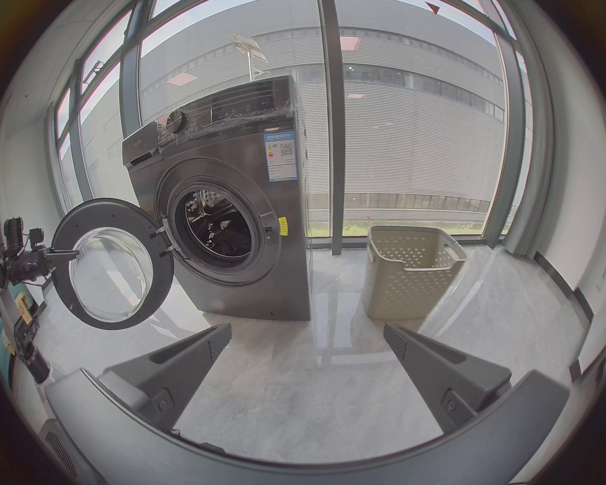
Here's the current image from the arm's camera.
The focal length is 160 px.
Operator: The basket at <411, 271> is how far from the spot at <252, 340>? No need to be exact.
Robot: around 68 centimeters
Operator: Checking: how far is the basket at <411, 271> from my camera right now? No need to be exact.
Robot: around 49 centimeters
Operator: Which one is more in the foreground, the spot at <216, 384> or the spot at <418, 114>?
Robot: the spot at <216, 384>
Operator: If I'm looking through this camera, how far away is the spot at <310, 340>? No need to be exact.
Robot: around 62 centimeters
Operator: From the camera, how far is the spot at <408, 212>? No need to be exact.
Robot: around 104 centimeters
